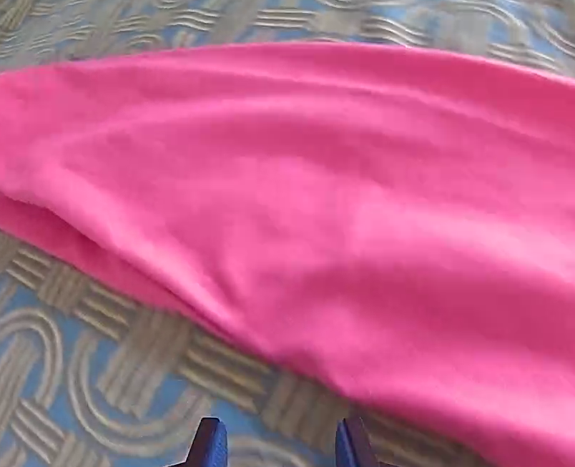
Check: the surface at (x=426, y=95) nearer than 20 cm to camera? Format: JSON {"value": true}
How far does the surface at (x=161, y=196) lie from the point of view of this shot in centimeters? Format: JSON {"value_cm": 17.8}
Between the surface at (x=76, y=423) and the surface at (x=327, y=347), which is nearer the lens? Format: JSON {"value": "surface at (x=327, y=347)"}
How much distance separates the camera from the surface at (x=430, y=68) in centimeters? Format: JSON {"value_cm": 17.4}
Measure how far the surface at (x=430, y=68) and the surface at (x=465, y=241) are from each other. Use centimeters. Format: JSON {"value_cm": 8.4}
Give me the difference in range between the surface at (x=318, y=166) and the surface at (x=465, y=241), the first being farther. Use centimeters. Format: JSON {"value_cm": 3.2}
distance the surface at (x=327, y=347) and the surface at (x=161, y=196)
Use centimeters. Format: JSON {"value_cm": 9.4}
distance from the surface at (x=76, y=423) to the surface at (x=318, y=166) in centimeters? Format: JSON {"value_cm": 14.7}
